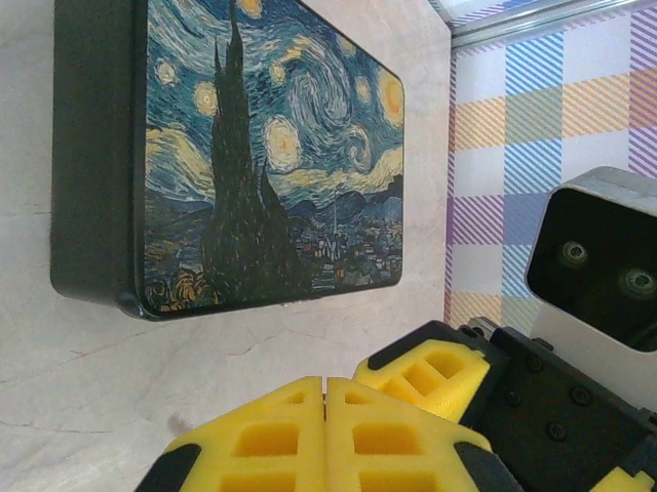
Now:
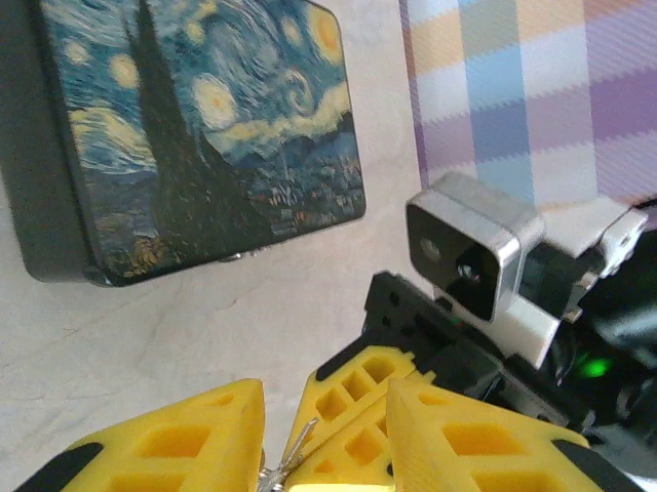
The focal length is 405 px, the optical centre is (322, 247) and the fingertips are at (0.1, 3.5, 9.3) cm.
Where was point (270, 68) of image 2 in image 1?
[338, 121]
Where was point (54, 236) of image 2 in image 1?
[95, 253]
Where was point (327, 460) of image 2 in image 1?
out of view
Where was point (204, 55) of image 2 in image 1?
[282, 98]
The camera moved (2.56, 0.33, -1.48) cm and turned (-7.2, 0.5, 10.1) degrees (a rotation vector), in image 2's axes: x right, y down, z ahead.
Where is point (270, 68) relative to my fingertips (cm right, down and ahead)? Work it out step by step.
In image 1: (338, 121)
Lens distortion: small
Corrected for the turn = (338, 121) rotated by (7.2, -0.5, -10.1) degrees = (307, 62)
Parallax in x = 307 - 270 = 37 px
Pixels from centre = 307 - 322 = -15 px
Depth = (focal length * move right - pixels from centre * move ahead) / parallax = (405 * 2.56 - (-15) * (-1.48)) / 37 = (1036.8 - 22.2) / 37 = 1014.6 / 37 = 27.4 cm
Right of the camera = (x - centre x) * depth / focal length = (270 - 322) * 27.4 / 405 = -3.5 cm
Down from the camera = (y - centre y) * depth / focal length = (68 - 247) * 27.4 / 405 = -12.1 cm
From the fingertips = (right, down, depth) - fingertips = (-3.5, -12.1, 27.4) - (0.1, 3.5, 9.3) = (-3.6, -15.6, 18.1) cm
Between the fingers? no
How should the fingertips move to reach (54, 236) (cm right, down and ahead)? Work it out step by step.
In image 1: (95, 253)
Lens distortion: small
Corrected for the turn = (95, 253) rotated by (7.2, -0.5, -10.1) degrees = (91, 242)
Parallax in x = 91 - 54 = 37 px
Pixels from centre = 91 - 322 = -231 px
Depth = (focal length * move right - pixels from centre * move ahead) / parallax = (405 * 2.56 - (-231) * (-1.48)) / 37 = (1036.8 - 341.88) / 37 = 694.92 / 37 = 18.8 cm
Right of the camera ≈ -12.6 cm
Down from the camera ≈ -0.5 cm
From the fingertips = (right, down, depth) - fingertips = (-12.6, -0.5, 18.8) - (0.1, 3.5, 9.3) = (-12.7, -4.0, 9.5) cm
Between the fingers? no
